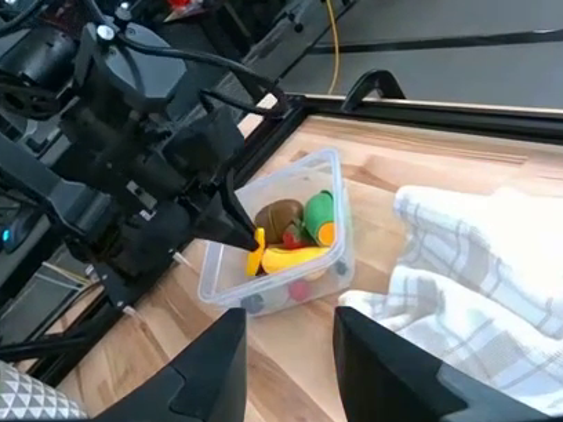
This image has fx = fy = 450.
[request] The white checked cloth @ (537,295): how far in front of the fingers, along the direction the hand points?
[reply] Looks like 16.7 centimeters.
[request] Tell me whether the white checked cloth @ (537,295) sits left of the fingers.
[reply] No
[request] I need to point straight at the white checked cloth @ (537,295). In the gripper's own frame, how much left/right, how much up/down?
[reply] It's 17.6 centimeters right and 7.6 centimeters down.
